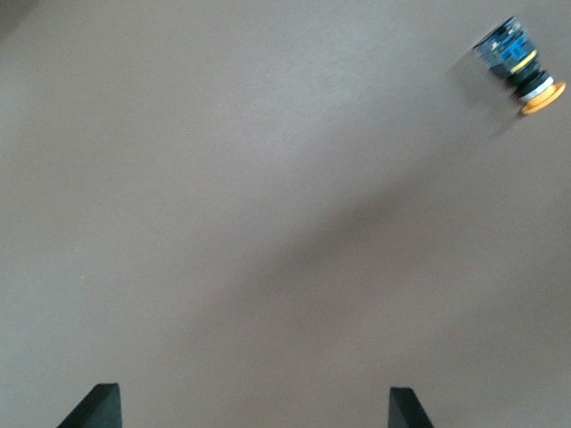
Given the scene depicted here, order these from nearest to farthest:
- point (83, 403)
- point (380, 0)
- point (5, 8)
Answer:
1. point (83, 403)
2. point (380, 0)
3. point (5, 8)

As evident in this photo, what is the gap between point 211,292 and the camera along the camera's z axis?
0.499m

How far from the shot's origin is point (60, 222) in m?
0.500

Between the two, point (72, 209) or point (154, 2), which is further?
point (72, 209)

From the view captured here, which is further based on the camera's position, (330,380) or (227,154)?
(330,380)

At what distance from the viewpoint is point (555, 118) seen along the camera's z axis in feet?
1.413

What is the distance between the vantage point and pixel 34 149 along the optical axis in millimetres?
486

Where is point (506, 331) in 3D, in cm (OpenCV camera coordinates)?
(23.4, 12.5, 47.6)

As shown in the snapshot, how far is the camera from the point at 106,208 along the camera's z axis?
19.35 inches

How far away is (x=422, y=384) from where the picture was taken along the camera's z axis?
0.497 meters

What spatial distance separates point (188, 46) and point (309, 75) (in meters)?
0.121

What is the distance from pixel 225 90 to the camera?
45.5 cm

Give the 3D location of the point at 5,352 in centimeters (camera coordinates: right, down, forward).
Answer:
(-33.6, 16.7, 54.0)

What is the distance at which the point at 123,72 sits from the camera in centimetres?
46.1

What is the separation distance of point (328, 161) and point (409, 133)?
83 millimetres

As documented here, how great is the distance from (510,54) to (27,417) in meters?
0.665

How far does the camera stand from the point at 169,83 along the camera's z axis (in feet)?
1.506

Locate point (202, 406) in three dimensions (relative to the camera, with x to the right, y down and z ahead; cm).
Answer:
(-9.7, 22.6, 52.9)

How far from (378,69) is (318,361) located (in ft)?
1.025

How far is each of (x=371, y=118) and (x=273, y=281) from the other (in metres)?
0.196

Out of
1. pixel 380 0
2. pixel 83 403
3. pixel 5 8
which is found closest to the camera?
pixel 83 403

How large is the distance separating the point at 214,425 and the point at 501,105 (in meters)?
0.467

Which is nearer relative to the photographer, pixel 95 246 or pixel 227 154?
pixel 227 154
